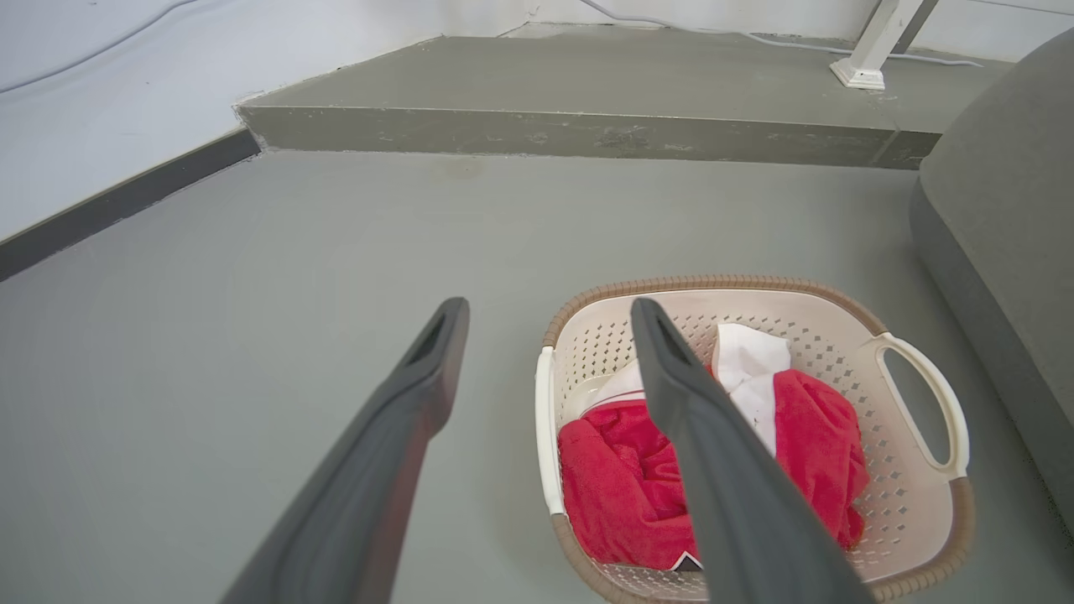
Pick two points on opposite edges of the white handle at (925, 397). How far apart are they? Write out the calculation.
Real size ≈ 10.5 cm
Opposite edges: (893, 335), (965, 475)
Size in the image = sqrt((965 - 893)^2 + (475 - 335)^2) = 157 px
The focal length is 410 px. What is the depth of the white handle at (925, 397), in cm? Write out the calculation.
Distance from the camera = focal length * real size / size in the image = 410 * 10.5 / 157 = 27.4 cm
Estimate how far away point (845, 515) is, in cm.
29.5
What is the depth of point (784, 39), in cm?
78.0
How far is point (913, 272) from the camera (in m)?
0.528
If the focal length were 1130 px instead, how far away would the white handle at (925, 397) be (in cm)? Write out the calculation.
Distance from the camera = focal length * real size / size in the image = 1130 * 10.5 / 157 = 75.6 cm
